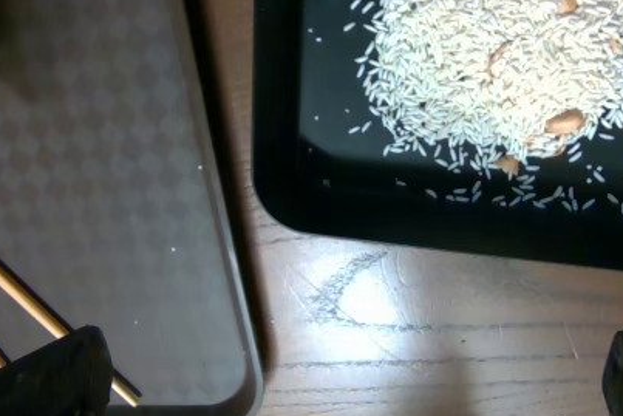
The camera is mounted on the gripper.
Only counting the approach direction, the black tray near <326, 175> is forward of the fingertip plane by 0.163m.
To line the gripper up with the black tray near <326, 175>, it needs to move 0.013m left.
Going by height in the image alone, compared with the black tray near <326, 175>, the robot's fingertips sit lower.
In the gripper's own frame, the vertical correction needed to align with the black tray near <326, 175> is 0.028m down.
